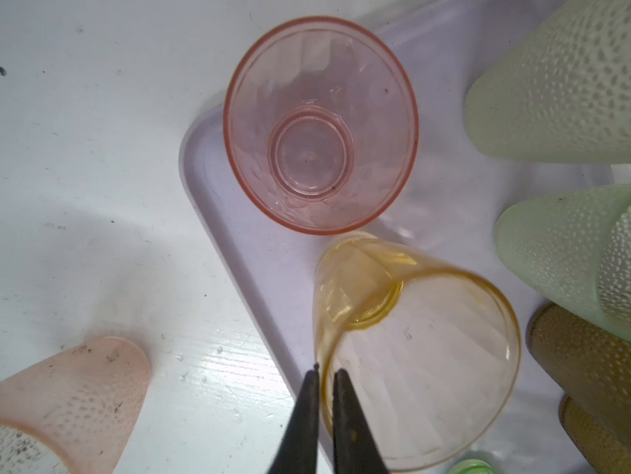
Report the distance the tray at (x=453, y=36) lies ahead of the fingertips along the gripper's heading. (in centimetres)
About 14.8 cm along the axis.
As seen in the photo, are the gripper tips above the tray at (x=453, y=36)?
No.
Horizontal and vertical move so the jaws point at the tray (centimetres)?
Go 8.8 cm to the right and 11.6 cm up.
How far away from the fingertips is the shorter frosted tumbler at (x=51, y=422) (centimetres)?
Approximately 11.4 cm.
